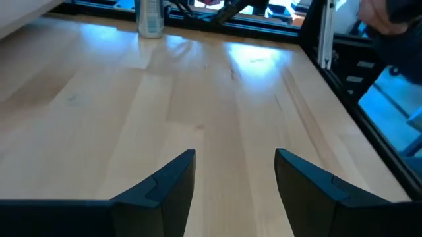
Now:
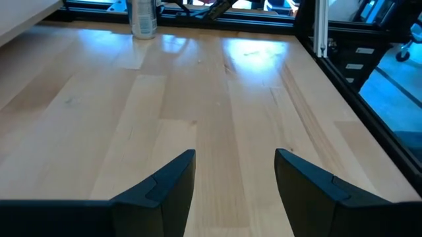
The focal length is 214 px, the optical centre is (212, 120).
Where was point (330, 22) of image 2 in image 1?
[334, 33]
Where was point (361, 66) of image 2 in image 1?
[361, 79]
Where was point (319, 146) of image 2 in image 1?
[324, 158]
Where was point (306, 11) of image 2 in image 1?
[312, 21]
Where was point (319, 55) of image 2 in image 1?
[323, 66]
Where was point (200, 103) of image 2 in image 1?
[206, 107]
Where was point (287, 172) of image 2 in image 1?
on the gripper
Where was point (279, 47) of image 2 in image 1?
[284, 56]
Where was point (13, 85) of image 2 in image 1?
[15, 77]
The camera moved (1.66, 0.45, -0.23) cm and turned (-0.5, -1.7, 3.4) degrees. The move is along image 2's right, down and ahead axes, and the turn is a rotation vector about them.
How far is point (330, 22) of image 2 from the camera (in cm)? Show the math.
Match in image 1: (334, 33)
Lens distortion: small
Corrected for the turn = (334, 33) rotated by (0.5, 1.7, -3.4) degrees = (337, 22)
Shift in x = 337 - 330 = 7 px, too small to triangulate
Depth by eye ≈ 53.4 cm
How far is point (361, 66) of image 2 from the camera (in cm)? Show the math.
Match in image 1: (361, 79)
Lens distortion: small
Corrected for the turn = (361, 79) rotated by (0.5, 1.7, -3.4) degrees = (368, 67)
Shift in x = 368 - 361 = 7 px, too small to triangulate
Depth by eye ≈ 55.2 cm
